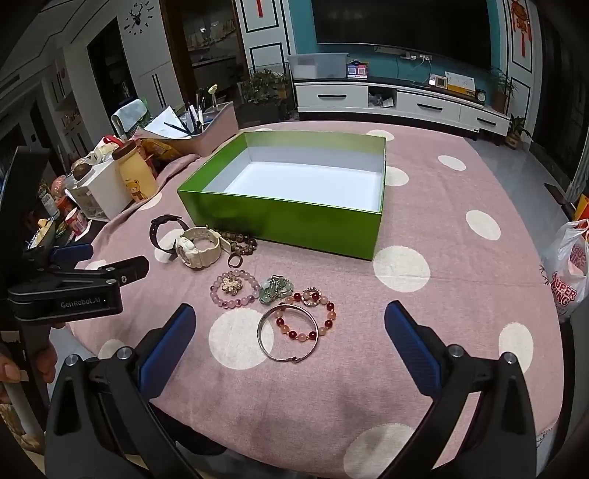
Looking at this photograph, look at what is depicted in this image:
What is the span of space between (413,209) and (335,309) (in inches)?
8.07

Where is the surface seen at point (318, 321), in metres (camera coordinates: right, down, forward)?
(0.028, 0.084, 0.220)

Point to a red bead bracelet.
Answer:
(331, 306)

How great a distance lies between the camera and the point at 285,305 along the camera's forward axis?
228mm

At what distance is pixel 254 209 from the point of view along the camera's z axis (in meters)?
0.265

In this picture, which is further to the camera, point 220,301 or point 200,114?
point 200,114

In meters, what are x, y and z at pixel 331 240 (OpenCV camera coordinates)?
(0.046, 0.002, 0.258)

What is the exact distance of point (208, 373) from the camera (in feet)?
0.627

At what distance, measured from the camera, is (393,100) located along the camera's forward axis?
4.939ft

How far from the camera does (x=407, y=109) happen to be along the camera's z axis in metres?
1.474

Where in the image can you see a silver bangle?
(287, 337)

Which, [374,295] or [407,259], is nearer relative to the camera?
[374,295]

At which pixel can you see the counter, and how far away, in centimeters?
(460,258), 23.8 centimeters

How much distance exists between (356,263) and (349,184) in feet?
0.521

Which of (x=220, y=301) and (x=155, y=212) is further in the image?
(x=155, y=212)

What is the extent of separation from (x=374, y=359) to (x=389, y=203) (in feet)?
0.761

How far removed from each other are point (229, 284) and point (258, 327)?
2.46 inches

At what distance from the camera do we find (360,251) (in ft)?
0.831

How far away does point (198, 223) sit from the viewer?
33.7 cm

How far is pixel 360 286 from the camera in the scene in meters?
0.239
